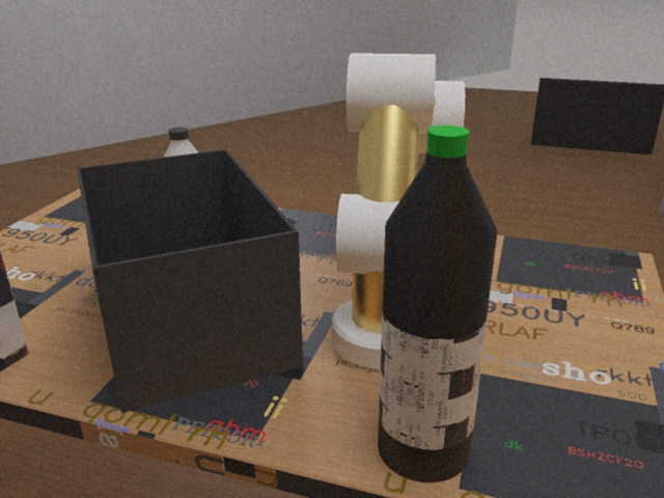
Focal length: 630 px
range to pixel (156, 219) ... 34.9 inches.
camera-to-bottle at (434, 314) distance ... 19.1 inches.
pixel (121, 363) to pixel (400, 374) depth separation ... 4.0 inches.
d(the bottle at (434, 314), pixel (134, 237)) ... 21.3 inches.
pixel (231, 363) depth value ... 26.6 inches.
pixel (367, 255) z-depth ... 26.0 inches.
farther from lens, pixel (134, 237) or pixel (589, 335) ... Pixel (134, 237).
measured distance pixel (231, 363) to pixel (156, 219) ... 11.9 inches.
